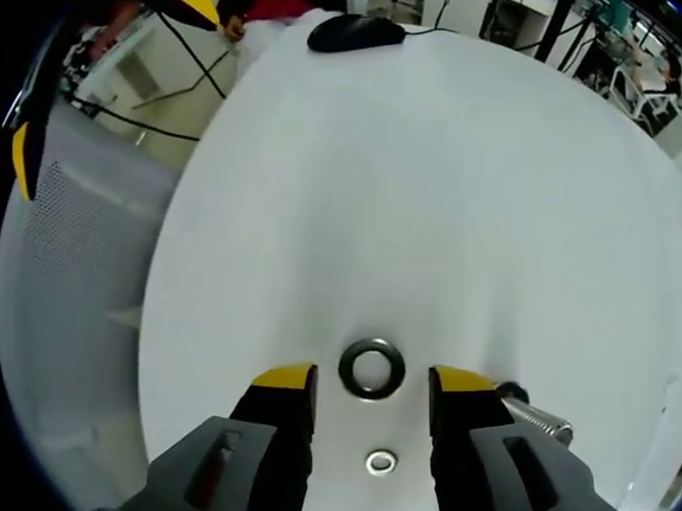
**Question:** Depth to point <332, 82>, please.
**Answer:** 19.0 cm

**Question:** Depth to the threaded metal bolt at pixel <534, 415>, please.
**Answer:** 6.7 cm

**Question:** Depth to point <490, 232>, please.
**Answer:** 13.7 cm

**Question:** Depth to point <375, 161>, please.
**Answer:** 16.0 cm

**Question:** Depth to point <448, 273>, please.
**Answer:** 13.4 cm

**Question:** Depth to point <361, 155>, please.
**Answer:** 16.2 cm

